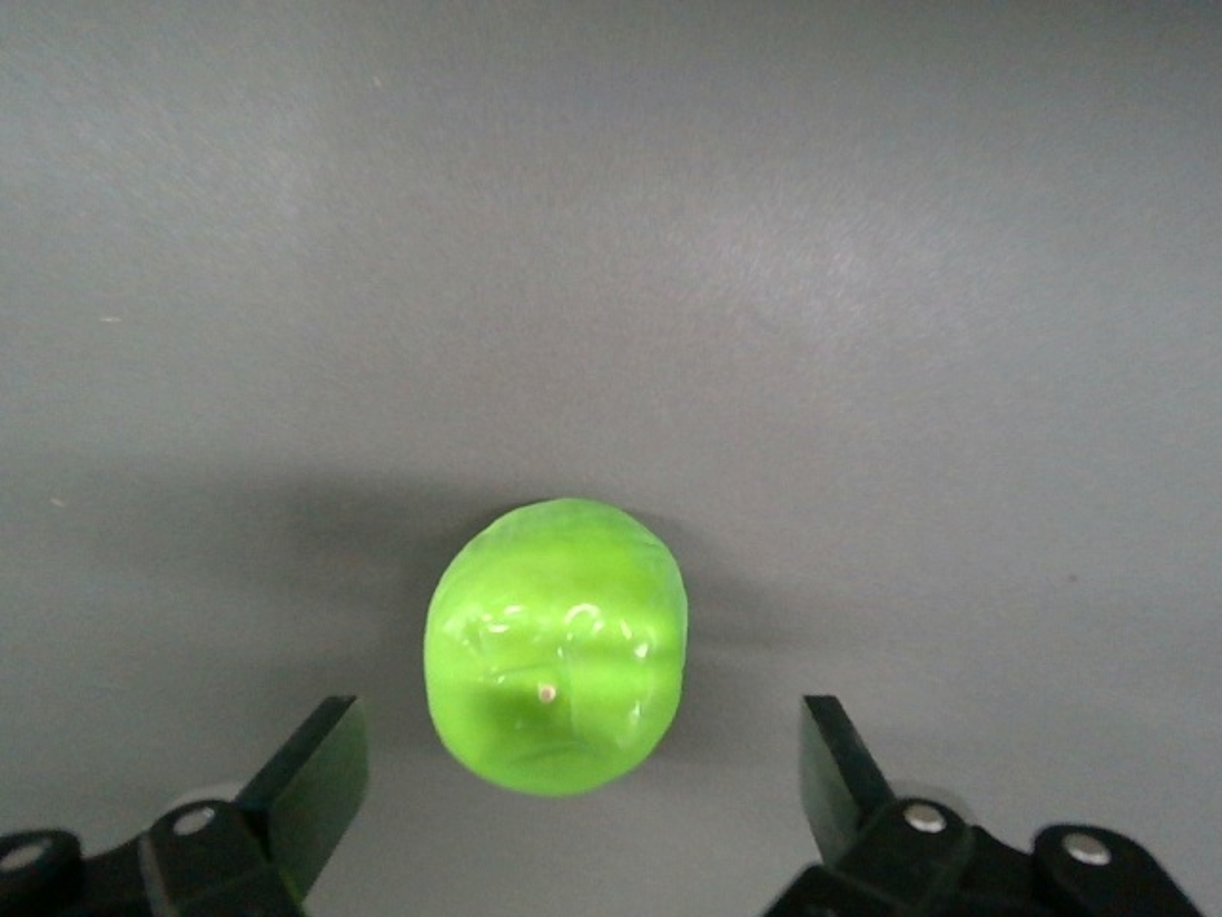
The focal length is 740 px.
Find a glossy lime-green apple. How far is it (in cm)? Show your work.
Pixel: (558, 612)
Edge pixels: (544, 793), (565, 499)
Size in the image = sqrt((565 - 544)^2 + (793 - 499)^2) = 295 px
Real size ≈ 7.6 cm
Depth = focal length * real size / size in the image = 740 * 7.6 / 295 = 19.1 cm
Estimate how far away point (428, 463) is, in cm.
23.9
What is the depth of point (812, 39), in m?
0.226
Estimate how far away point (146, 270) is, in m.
0.232
